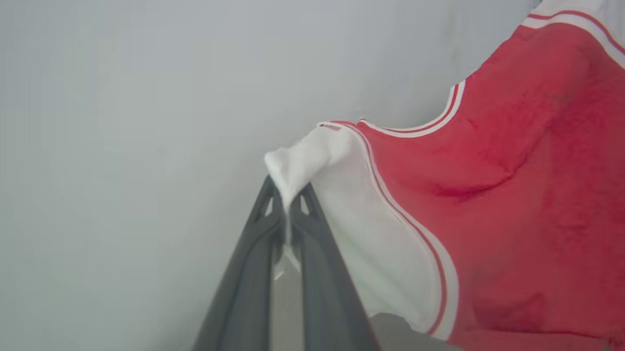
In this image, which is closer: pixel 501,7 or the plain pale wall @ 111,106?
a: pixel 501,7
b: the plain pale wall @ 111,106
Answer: b
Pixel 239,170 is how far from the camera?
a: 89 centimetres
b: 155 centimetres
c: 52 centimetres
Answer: c
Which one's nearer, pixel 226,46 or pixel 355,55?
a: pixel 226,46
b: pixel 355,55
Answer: a
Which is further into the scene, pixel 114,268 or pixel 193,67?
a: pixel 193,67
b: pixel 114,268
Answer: b
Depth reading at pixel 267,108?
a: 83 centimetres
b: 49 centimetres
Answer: b
